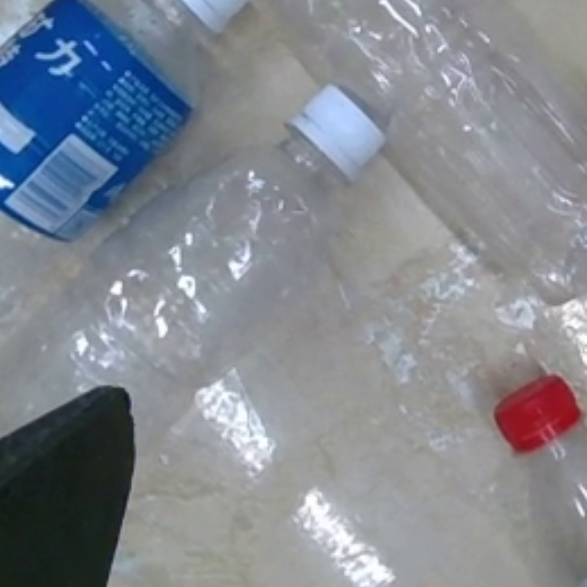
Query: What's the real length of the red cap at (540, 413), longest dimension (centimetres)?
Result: I'd guess 3 centimetres.
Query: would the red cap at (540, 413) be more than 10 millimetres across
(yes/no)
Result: yes
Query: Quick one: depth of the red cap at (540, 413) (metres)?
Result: About 0.34 metres.
